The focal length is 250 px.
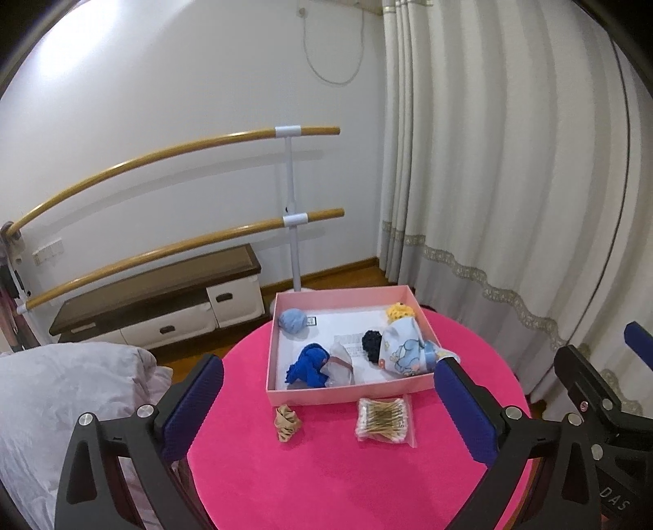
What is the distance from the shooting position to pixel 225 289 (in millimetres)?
1291

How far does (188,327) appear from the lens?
1.298 meters

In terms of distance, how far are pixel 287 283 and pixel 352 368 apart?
1456mm

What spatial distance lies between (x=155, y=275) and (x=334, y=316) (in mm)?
1260

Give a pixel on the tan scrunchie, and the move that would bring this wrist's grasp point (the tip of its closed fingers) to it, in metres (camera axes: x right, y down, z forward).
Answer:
(287, 421), offset (-0.056, 0.166, 0.195)

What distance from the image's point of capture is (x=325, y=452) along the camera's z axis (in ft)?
1.001

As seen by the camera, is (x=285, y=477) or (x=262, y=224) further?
(x=262, y=224)

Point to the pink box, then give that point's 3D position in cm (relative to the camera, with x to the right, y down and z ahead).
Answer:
[347,394], at (3.2, 16.9, 35.9)

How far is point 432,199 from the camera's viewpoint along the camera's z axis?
1.273 m

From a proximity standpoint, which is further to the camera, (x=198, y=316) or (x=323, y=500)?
(x=198, y=316)

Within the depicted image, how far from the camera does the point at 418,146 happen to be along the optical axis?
1200mm

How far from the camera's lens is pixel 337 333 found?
0.513 metres

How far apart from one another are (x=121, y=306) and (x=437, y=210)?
5.969ft

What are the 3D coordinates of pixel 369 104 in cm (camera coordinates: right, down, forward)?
(29.1, -120.0, 137.6)

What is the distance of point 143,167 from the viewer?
100.0 centimetres

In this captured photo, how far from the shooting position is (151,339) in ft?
3.967

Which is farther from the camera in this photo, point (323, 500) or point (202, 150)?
point (202, 150)

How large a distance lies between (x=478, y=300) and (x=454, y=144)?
0.818 meters

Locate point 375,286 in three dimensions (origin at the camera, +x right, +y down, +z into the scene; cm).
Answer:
(36.5, 2.3, 186.4)

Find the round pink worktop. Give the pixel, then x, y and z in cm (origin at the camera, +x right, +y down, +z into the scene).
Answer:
(310,482), at (-2.2, 27.1, 26.6)
